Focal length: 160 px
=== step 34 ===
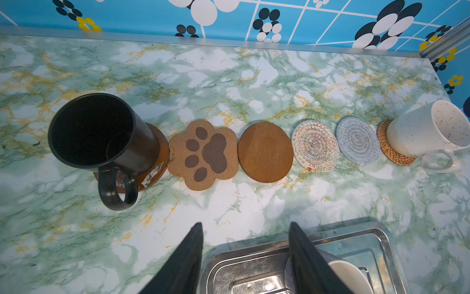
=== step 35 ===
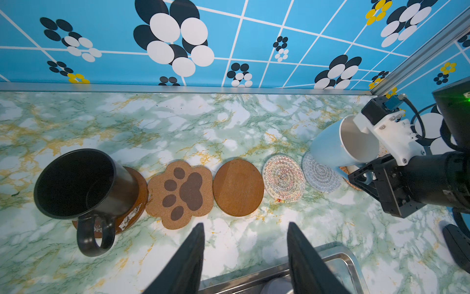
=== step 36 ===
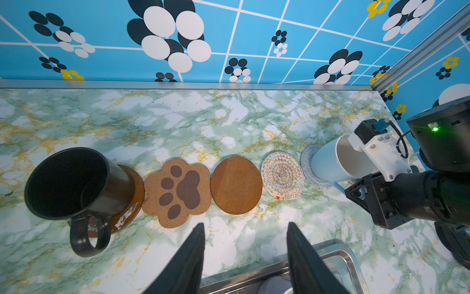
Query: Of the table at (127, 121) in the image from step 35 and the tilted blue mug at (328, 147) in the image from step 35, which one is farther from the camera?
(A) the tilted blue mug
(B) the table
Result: B
